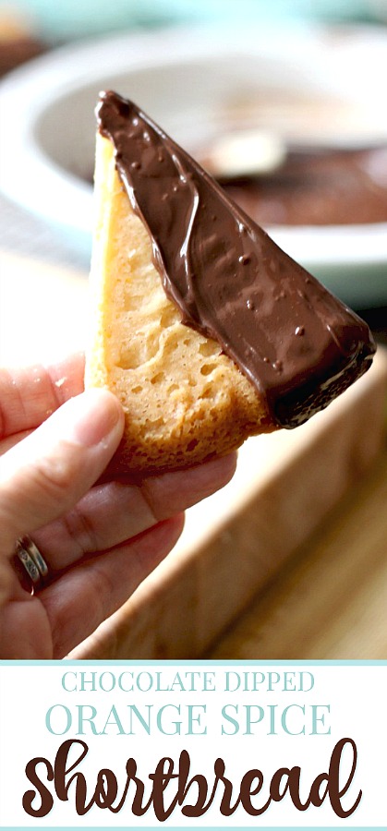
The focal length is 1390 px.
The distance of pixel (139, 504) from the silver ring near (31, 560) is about 0.035 meters.
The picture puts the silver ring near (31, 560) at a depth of 0.395 meters.
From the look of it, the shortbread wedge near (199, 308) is 0.364 meters from the camera.
